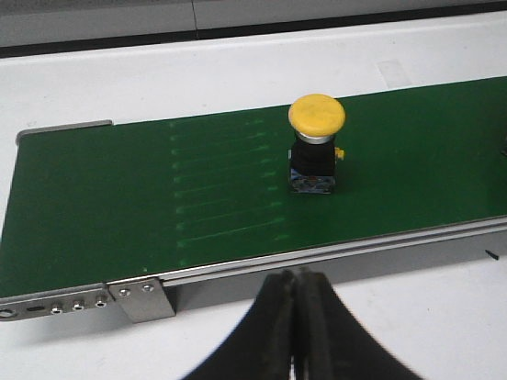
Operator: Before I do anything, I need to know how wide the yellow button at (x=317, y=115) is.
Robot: roughly 37 mm
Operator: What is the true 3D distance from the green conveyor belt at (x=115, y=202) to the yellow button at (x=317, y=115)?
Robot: roughly 170 mm
